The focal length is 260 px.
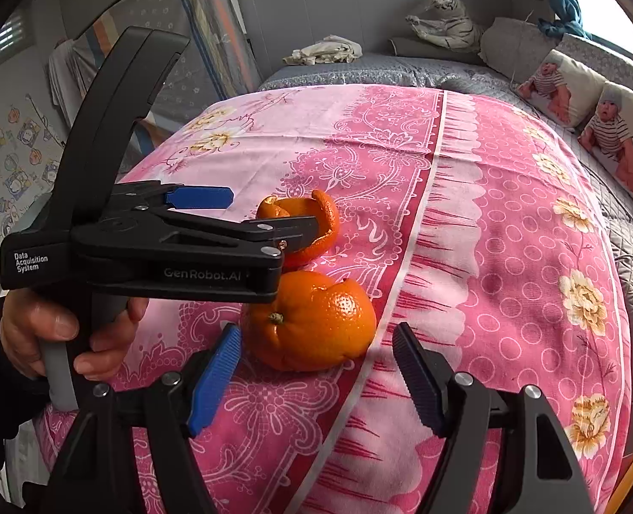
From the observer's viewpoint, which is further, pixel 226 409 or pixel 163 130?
pixel 163 130

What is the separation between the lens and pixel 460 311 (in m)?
0.128

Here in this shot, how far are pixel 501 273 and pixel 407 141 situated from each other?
174 mm

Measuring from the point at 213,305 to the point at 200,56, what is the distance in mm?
1932

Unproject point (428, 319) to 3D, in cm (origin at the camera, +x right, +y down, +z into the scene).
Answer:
(6.0, 3.4, 12.9)

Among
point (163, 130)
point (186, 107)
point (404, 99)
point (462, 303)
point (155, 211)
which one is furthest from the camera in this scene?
point (163, 130)

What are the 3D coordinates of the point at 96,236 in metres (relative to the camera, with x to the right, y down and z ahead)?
(-0.075, -0.007, 0.066)

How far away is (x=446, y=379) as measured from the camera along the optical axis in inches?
2.89

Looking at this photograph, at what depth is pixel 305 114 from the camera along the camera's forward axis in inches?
13.30

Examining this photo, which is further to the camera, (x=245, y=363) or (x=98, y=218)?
(x=245, y=363)

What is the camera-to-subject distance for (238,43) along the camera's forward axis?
128.3cm

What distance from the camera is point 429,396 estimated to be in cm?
7.1

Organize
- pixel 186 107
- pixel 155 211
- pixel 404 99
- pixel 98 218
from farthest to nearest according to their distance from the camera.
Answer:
pixel 186 107
pixel 404 99
pixel 155 211
pixel 98 218

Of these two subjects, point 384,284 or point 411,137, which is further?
point 411,137

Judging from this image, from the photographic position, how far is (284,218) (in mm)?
132

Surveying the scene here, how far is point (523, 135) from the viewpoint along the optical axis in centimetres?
22.0

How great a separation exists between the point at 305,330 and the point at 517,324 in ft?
0.388

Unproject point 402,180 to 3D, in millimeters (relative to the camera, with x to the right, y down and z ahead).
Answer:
(72, -65, 207)

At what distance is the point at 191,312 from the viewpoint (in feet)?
0.530

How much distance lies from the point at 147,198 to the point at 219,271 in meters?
0.095

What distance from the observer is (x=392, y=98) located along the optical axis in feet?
1.065

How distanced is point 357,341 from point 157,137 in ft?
7.847

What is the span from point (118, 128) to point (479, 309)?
189 millimetres
